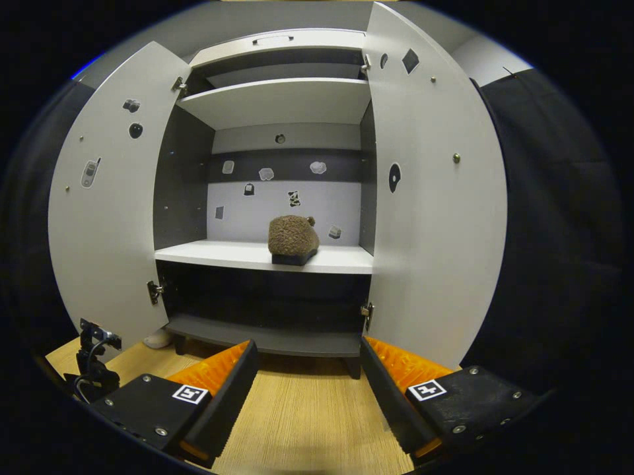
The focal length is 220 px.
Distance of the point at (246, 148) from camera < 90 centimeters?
yes
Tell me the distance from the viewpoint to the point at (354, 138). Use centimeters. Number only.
62.4
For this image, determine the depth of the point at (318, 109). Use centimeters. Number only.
52.8
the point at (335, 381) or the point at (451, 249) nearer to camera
point at (451, 249)
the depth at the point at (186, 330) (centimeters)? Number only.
36.6
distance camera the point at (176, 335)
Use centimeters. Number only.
38.5
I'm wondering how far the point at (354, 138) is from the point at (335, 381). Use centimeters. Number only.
79.9
